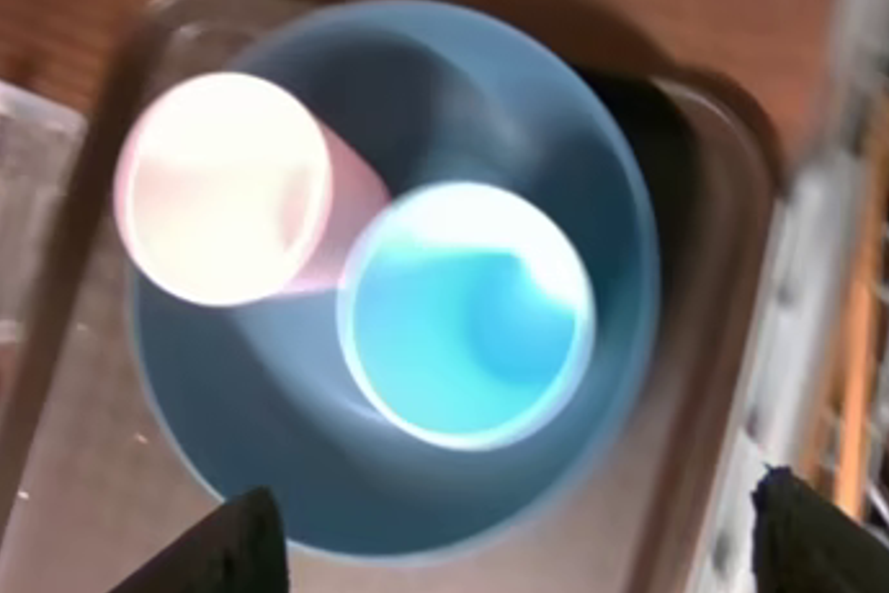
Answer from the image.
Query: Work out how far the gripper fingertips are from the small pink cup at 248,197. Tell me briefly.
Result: approx 20.6 cm
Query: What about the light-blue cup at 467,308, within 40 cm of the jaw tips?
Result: Yes.
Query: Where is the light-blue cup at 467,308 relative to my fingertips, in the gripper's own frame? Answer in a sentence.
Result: Move 1.5 cm to the left, 8.4 cm down and 21.0 cm forward.
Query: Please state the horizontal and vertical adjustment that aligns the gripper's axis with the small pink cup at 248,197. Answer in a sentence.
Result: The gripper should go 8.5 cm to the left and 3.0 cm down.
